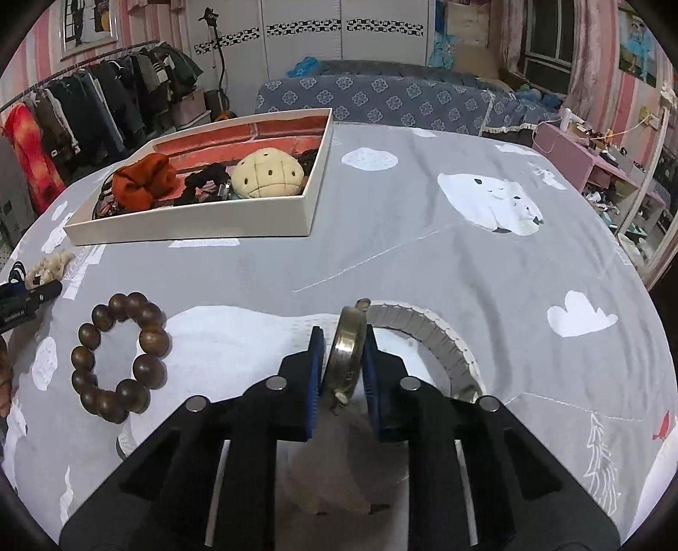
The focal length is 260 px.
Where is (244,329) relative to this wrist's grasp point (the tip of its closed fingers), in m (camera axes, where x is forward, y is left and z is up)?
(0.009, 0.054, 0.003)

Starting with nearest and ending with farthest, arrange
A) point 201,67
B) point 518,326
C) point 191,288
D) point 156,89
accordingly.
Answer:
point 518,326 → point 191,288 → point 156,89 → point 201,67

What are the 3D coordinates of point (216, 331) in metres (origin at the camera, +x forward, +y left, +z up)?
(0.138, 0.071, -0.036)

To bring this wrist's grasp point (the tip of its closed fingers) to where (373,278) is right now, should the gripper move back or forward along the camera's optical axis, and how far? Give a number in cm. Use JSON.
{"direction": "forward", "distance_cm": 2.8}

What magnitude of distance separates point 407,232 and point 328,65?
2971mm

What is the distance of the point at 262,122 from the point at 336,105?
3.406 ft

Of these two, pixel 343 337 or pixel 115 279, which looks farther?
pixel 115 279

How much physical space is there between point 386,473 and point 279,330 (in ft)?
0.300

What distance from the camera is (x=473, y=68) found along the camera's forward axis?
7.045 ft

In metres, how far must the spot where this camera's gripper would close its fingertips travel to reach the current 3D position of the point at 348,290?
0.034

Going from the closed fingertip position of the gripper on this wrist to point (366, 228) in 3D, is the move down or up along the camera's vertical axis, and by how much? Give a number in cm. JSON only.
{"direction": "up", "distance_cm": 6.7}

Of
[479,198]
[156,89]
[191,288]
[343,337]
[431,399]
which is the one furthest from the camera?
[156,89]

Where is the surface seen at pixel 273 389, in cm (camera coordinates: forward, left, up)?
(7.3, 2.0, -3.7)

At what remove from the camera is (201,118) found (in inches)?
90.14

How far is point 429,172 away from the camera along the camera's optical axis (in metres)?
0.239

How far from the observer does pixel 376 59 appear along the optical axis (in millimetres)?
2348

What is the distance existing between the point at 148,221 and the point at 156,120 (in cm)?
232.0

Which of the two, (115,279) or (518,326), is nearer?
(518,326)

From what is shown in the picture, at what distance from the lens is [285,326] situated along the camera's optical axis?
0.140 metres

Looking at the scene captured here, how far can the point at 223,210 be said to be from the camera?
172 millimetres

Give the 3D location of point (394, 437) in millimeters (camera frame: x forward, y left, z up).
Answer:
(62, -16, -47)

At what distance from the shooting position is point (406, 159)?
260 millimetres

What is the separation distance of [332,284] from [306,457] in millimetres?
99

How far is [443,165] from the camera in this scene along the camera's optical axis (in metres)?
0.251

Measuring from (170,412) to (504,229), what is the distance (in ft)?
0.856

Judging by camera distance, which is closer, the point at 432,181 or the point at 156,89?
the point at 432,181

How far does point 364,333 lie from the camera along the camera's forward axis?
103 mm
